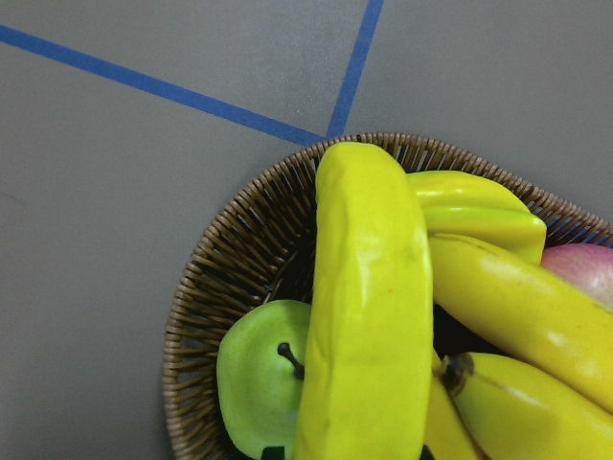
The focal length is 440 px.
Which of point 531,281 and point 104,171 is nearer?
point 531,281

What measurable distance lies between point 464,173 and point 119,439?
23.5cm

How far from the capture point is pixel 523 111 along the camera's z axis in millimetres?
303

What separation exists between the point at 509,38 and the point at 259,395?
28.9 centimetres

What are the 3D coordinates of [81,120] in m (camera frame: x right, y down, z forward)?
(-0.133, -0.064, 0.260)

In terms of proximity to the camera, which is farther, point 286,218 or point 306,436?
point 286,218

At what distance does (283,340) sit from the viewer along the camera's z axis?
180 millimetres

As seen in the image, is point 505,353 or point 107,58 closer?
point 505,353

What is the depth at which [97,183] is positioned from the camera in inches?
10.10

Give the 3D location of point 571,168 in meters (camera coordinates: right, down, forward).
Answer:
(0.181, -0.041, 0.302)

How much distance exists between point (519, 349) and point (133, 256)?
0.202m

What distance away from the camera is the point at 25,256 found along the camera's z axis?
24.6cm

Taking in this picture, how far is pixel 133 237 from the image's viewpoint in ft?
0.838

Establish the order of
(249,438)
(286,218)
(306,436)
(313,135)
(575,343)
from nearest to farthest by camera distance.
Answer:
(306,436), (575,343), (249,438), (286,218), (313,135)

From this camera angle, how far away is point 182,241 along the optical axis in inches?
10.19

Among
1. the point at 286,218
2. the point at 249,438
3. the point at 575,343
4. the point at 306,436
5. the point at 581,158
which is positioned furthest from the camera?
the point at 581,158

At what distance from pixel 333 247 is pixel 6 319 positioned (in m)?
0.199

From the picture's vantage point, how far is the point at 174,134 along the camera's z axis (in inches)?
10.51

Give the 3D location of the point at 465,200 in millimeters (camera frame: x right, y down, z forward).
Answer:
(77, -13, 215)

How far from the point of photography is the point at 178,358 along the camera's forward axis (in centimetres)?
21.3

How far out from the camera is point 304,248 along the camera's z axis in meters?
0.261

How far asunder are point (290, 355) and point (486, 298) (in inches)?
3.17
